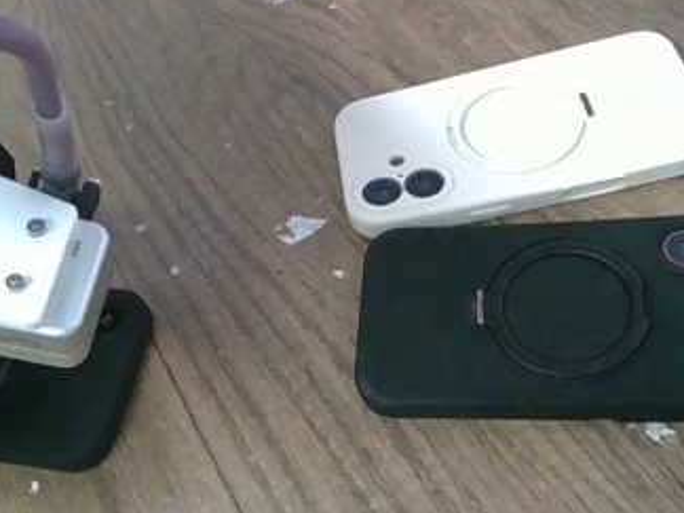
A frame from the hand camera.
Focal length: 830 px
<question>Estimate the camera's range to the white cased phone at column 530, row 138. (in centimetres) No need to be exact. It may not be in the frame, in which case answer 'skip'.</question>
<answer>34</answer>
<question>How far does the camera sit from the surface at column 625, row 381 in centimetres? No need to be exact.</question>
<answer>28</answer>
